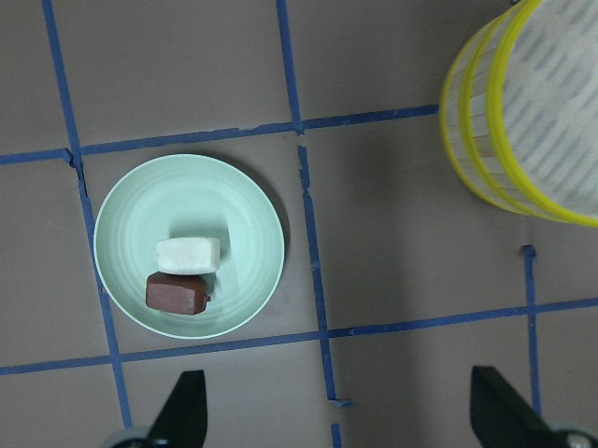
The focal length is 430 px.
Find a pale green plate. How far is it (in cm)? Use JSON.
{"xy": [181, 195], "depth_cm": 47.1}
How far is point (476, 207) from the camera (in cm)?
48.3
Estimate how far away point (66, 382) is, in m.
0.503
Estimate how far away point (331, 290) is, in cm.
49.3
